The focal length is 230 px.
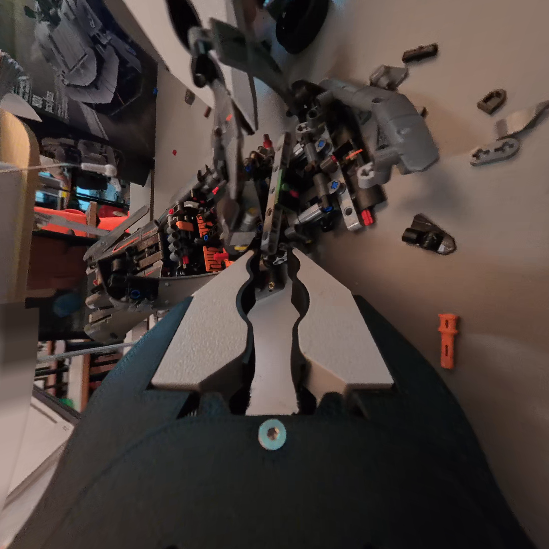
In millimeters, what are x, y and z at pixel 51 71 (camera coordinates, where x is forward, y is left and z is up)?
(344, 332, 303)

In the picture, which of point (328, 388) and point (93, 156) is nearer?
point (328, 388)

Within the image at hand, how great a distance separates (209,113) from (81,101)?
0.245 meters

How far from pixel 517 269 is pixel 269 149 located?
156 millimetres

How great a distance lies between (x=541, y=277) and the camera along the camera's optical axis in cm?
8.9

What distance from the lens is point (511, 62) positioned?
0.324 feet

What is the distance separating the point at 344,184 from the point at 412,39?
0.085 meters

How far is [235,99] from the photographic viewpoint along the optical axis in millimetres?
152

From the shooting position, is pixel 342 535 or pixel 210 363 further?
pixel 210 363

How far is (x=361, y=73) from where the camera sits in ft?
0.487

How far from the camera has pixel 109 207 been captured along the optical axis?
360.8 centimetres

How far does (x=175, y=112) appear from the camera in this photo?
38.0 centimetres

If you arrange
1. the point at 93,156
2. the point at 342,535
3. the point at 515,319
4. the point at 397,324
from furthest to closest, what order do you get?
the point at 93,156 > the point at 397,324 > the point at 515,319 > the point at 342,535

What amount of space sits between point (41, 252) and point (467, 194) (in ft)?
4.446

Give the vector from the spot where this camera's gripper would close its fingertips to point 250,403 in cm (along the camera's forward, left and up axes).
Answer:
(5.2, 2.1, -12.9)

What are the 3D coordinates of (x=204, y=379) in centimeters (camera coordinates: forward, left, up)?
(6.4, 1.9, -2.9)

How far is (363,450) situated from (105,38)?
65.5 centimetres

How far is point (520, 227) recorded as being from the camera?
94 mm

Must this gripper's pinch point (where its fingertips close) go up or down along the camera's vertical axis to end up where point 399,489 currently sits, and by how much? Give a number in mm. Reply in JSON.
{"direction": "down", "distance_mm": 54}

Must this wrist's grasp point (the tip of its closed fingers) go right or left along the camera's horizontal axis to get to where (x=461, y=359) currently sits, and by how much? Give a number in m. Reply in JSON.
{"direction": "right", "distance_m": 0.084}

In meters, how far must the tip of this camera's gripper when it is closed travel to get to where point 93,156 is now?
0.438

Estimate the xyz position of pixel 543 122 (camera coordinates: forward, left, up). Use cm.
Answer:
(9.1, -10.6, 6.0)

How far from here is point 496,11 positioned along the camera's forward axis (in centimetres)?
10.3

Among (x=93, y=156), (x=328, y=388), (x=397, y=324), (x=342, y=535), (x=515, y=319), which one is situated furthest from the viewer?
(x=93, y=156)

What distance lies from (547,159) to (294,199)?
0.111m

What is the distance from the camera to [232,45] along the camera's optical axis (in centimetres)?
11.2
